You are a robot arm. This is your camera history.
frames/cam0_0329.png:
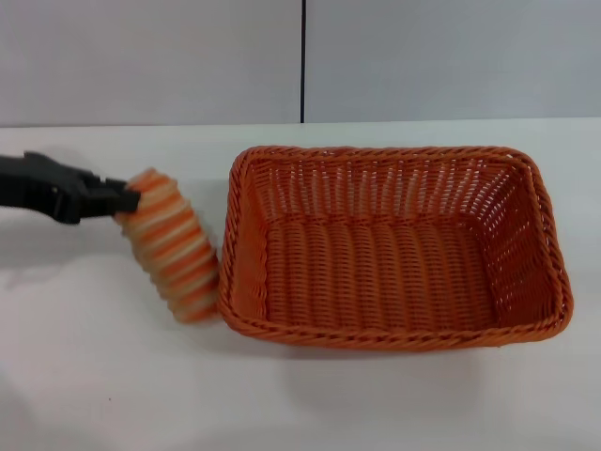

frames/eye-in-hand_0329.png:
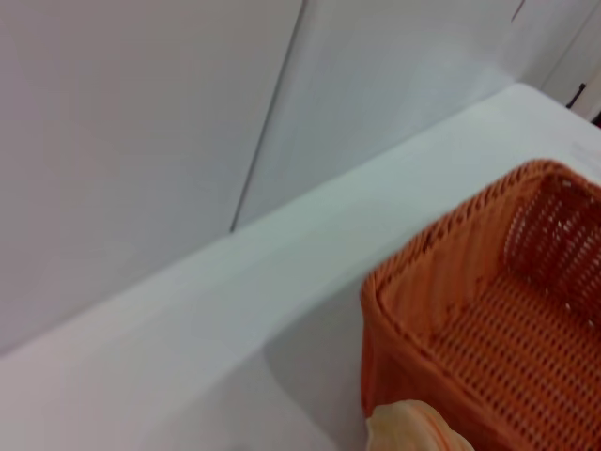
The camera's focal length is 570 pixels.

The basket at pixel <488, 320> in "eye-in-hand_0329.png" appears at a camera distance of 47.4 cm.
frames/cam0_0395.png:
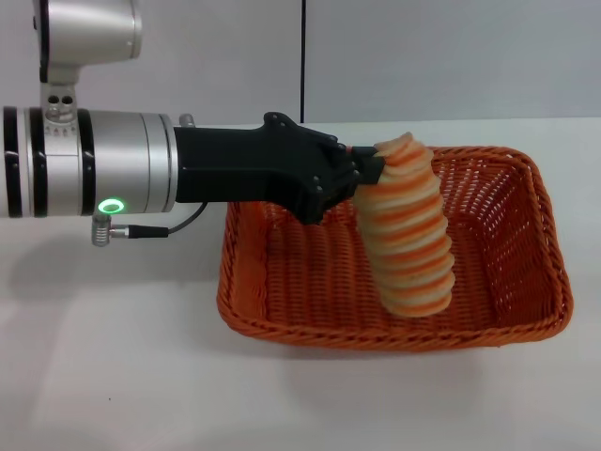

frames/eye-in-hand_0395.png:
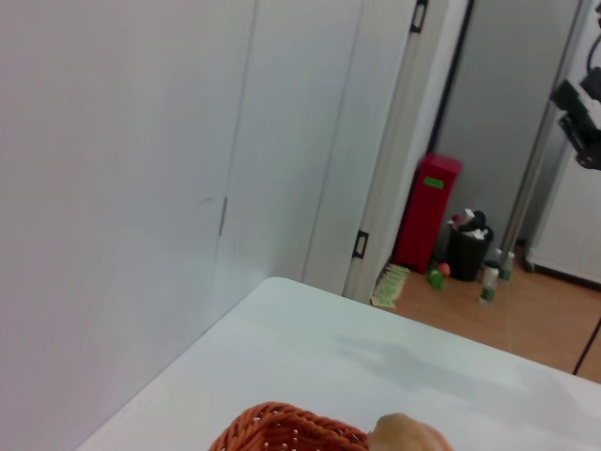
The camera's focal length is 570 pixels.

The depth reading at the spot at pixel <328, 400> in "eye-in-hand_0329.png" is 38.8 cm.
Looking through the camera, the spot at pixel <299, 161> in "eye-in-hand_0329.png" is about 47.8 cm away.
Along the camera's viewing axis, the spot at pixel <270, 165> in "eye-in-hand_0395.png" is 72.2 cm out.
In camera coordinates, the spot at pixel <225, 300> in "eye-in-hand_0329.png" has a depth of 42.8 cm.
